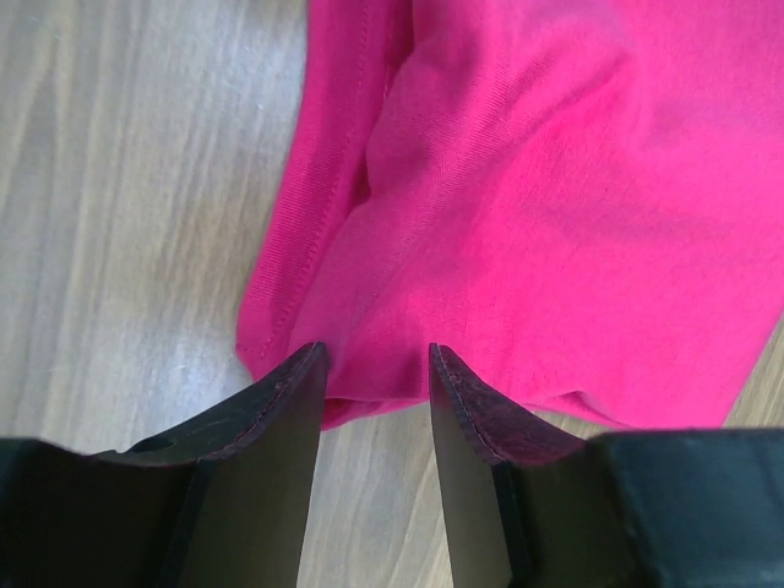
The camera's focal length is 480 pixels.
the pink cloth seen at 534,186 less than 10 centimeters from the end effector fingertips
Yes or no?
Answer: Yes.
